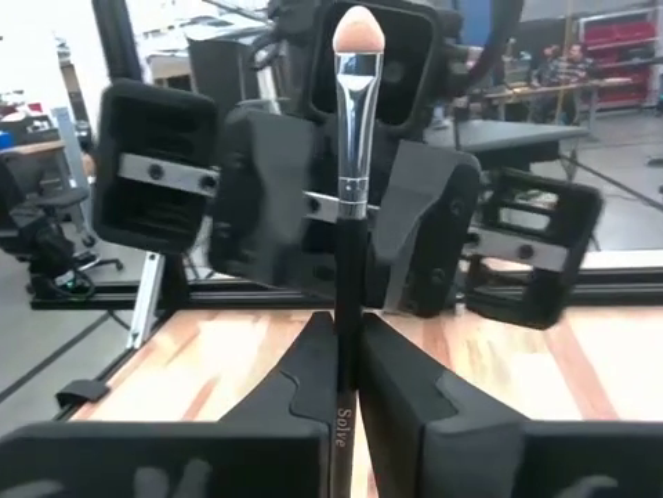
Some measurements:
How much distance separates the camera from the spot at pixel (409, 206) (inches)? 6.3
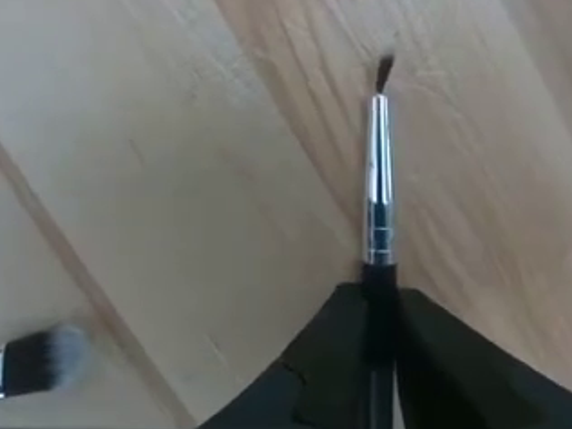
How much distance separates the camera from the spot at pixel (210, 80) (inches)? 3.1
